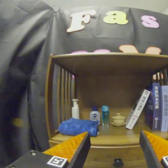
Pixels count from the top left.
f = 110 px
The straight-line distance between the cabinet at <113, 111> and the point at <91, 51> is 57.9 centimetres.
The camera is separated from the cabinet at <113, 111> by 67.9 centimetres.
Between the point at <67, 82> and the point at <91, 51>, the lens is nearest to the point at <67, 82>.
Going straight from the point at <36, 40> to the point at <83, 118> covers 81.4 centimetres.
The straight-line distance between the point at <69, 26> and the point at <167, 67> is 102.3 centimetres.
